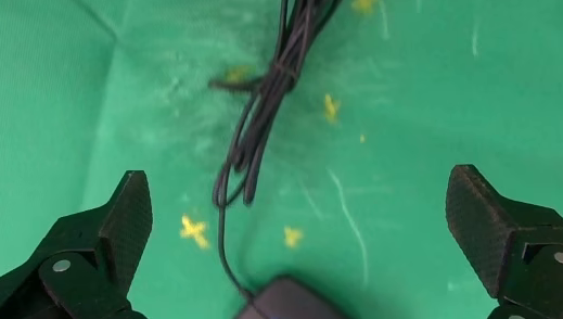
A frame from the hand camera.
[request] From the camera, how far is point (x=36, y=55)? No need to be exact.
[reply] 0.23 m
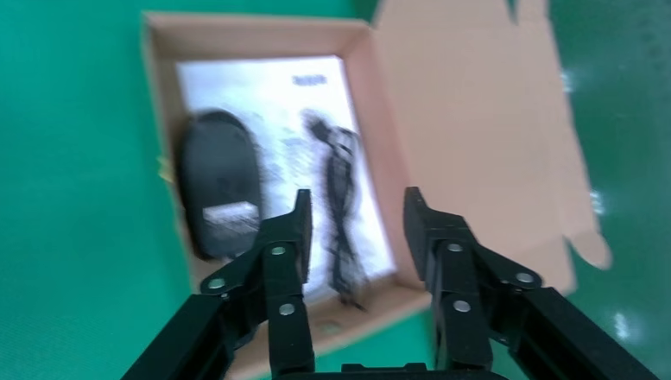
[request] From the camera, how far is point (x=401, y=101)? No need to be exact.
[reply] 0.32 m
